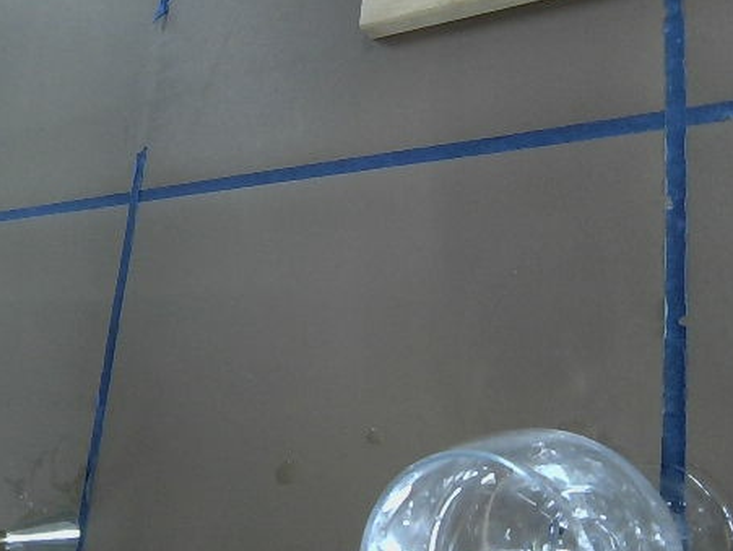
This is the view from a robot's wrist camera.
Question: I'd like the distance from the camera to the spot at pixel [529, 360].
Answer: 39.1cm

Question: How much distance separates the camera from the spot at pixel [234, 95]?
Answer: 55.8cm

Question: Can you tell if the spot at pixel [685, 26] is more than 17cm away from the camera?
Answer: Yes

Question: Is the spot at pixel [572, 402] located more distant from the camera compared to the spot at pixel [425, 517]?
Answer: Yes

